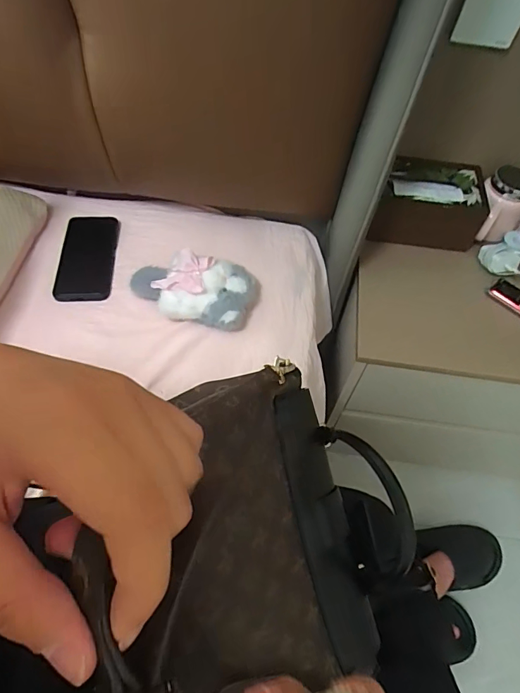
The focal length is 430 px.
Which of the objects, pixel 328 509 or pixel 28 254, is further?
pixel 28 254

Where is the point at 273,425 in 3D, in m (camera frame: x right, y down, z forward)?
(0.012, 0.068, 0.371)

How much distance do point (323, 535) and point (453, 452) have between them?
0.677 m

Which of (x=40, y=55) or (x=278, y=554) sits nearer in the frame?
(x=278, y=554)

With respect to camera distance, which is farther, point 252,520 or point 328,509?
point 328,509

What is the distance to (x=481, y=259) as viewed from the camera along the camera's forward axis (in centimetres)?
78.5

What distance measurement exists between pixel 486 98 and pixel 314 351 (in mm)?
499

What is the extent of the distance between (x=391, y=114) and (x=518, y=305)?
1.270ft

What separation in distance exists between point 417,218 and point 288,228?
0.229 metres

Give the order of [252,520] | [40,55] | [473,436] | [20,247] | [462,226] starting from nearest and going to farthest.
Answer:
[252,520] < [40,55] < [20,247] < [462,226] < [473,436]

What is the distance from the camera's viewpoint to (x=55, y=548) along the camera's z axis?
14.6 cm

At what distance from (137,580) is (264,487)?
8.98 inches

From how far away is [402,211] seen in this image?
758 millimetres

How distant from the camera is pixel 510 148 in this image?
0.761m

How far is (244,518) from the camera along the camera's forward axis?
1.052 feet

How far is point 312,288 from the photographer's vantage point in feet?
2.263

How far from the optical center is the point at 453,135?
0.750 meters

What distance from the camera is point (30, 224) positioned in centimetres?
65.8

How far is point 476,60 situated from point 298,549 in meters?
0.723

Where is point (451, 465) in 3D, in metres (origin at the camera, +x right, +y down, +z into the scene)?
(0.438, 0.272, 0.986)

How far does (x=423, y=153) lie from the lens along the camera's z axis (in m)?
0.782

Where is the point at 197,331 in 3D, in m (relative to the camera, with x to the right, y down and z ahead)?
(-0.088, -0.022, 0.600)

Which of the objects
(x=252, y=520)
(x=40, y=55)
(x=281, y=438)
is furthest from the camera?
(x=40, y=55)
